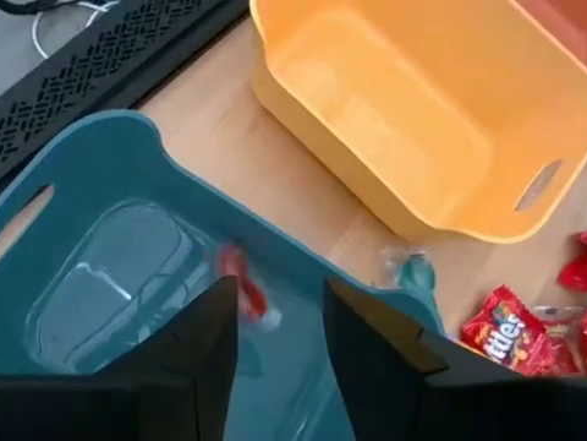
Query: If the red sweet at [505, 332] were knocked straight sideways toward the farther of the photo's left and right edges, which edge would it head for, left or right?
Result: Left.
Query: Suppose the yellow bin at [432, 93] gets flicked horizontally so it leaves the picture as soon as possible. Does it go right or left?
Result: Right.
